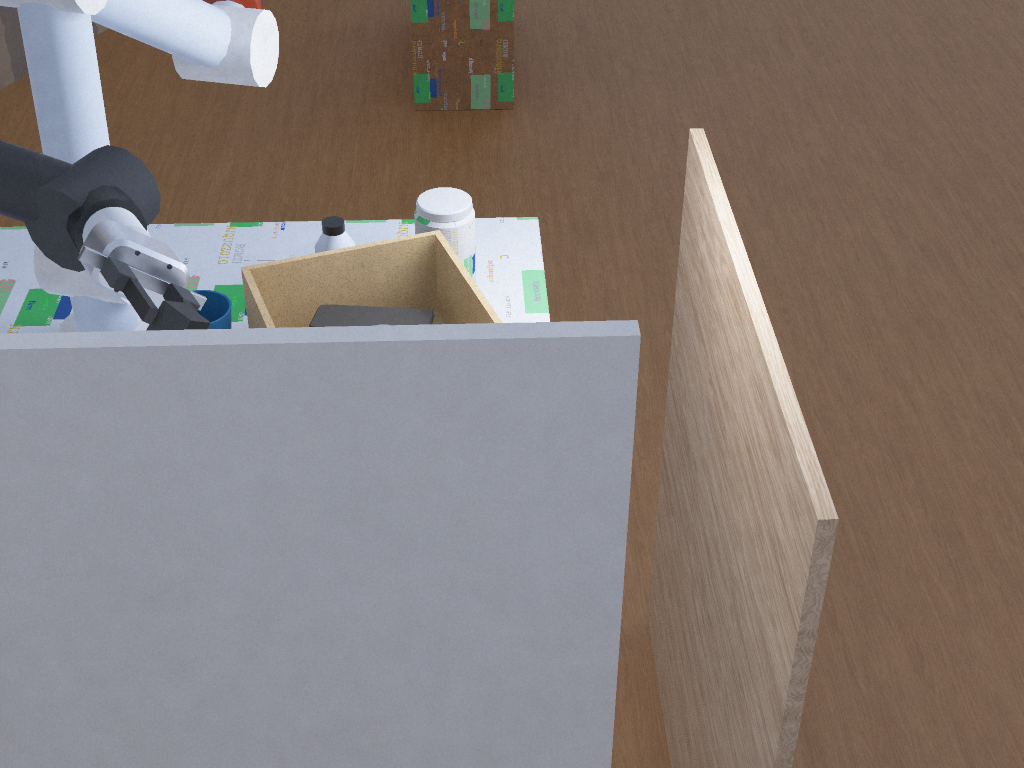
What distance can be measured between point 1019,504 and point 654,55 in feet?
7.847

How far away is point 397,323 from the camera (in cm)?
171.5

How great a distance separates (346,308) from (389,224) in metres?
0.335

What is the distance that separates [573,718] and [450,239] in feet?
2.517

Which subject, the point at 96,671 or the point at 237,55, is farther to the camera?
the point at 237,55

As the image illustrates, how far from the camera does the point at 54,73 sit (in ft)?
5.077

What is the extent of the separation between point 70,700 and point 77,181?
50.4cm

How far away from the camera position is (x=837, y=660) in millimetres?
2533

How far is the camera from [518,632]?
1171 mm

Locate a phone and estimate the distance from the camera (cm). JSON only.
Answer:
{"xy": [369, 316], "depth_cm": 173.2}

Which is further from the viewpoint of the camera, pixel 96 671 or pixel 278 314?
pixel 278 314

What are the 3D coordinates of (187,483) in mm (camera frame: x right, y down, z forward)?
(-247, 76, 1060)

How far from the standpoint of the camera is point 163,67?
4.666 meters

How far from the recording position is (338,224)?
5.954 feet

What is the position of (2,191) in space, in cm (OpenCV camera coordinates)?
(-50.0, -18.9, 136.5)

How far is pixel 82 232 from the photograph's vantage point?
1.351 m

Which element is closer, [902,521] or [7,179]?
[7,179]

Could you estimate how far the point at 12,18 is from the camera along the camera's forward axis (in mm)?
4492
